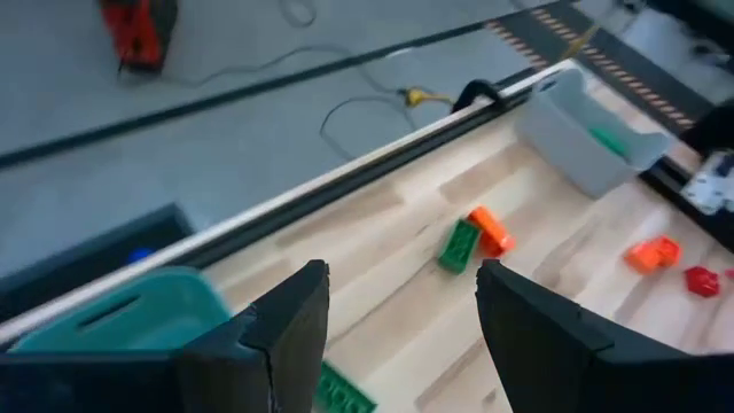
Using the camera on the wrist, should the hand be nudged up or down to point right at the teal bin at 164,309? down
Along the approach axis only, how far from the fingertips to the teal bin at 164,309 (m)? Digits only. 0.179
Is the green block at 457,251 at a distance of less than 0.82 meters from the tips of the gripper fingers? yes
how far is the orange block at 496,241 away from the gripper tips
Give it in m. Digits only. 0.369
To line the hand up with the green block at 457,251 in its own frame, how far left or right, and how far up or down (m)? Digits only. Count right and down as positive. (0.091, 0.141)
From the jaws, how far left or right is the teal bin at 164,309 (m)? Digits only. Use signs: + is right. -0.192
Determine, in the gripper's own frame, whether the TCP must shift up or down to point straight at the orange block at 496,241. down
